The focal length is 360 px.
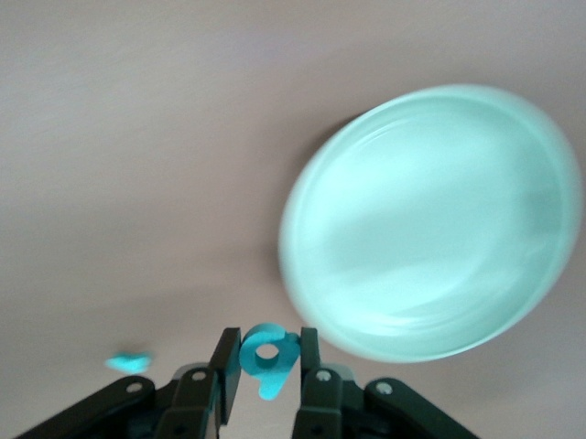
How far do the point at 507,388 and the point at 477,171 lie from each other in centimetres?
21.0

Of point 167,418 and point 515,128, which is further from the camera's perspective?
point 515,128

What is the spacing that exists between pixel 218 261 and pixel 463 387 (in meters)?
0.247

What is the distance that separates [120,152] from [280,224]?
11.9cm

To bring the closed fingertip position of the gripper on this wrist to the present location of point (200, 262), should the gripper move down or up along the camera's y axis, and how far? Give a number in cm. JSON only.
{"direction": "up", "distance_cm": 2.9}

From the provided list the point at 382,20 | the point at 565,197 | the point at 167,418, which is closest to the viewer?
the point at 167,418

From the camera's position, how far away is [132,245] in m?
0.256

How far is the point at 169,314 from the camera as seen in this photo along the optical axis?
27.7cm

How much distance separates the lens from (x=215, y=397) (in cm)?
11.2

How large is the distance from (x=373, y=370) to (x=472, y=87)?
23.5cm

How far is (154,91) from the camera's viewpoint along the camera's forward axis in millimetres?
223

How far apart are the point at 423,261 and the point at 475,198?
5.9 centimetres

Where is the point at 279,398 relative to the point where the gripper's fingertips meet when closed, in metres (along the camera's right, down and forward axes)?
(-0.003, 0.097, 0.147)

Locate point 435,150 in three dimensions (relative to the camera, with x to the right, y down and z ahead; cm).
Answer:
(9.6, -4.8, 24.2)

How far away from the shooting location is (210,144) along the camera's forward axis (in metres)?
0.236

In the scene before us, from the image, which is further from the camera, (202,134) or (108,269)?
(108,269)

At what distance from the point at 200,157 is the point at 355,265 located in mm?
136

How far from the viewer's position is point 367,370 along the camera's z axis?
1.001ft

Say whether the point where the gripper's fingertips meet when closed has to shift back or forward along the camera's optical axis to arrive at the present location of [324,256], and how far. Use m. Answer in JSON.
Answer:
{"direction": "forward", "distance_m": 0.098}

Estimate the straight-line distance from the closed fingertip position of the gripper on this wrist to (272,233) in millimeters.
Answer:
108

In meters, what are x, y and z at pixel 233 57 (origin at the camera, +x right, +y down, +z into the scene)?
(-0.038, -0.102, 0.219)

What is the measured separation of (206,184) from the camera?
0.245 metres

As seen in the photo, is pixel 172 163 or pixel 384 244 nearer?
pixel 172 163

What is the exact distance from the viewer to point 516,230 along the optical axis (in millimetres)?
261

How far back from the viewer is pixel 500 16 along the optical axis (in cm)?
22.0

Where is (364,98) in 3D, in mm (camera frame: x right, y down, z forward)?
(46, -81, 232)

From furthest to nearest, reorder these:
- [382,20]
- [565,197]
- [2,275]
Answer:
1. [2,275]
2. [565,197]
3. [382,20]
